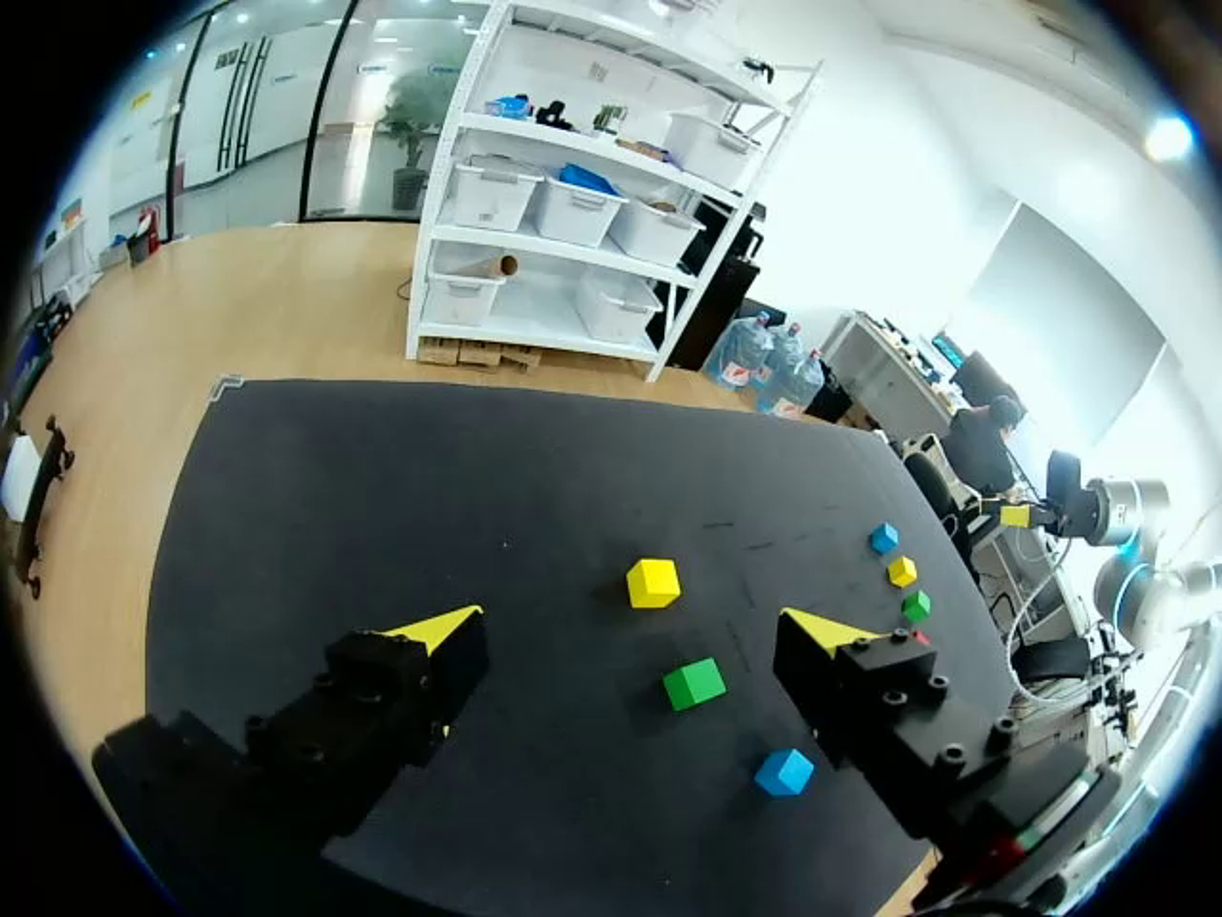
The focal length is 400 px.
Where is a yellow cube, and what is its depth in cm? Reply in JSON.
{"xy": [655, 583], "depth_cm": 29.8}
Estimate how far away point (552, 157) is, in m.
1.284
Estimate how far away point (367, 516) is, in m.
0.263
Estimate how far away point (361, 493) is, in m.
0.272
